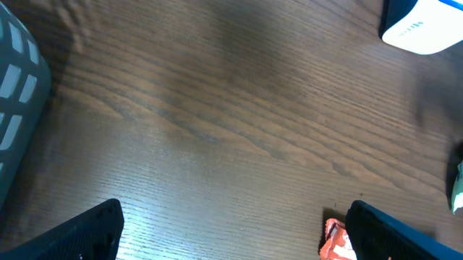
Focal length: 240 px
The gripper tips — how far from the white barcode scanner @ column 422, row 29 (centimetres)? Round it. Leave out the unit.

33

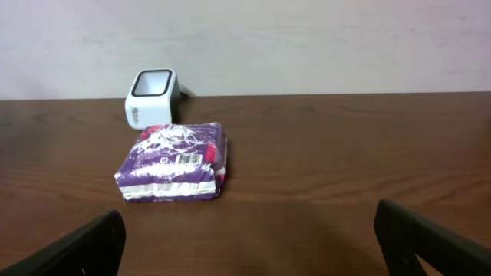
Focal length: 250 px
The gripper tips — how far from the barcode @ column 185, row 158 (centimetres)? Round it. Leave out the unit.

23

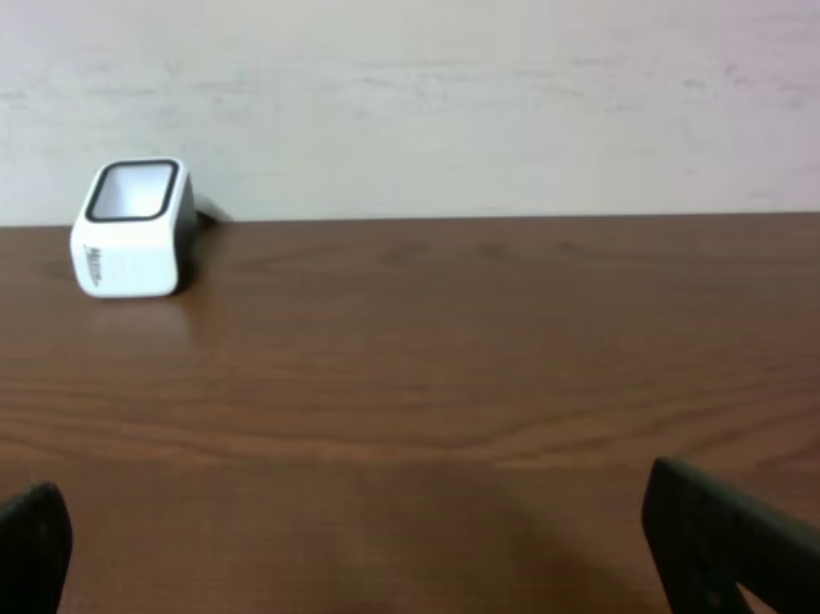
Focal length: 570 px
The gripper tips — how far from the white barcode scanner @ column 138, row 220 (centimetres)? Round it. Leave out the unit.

43

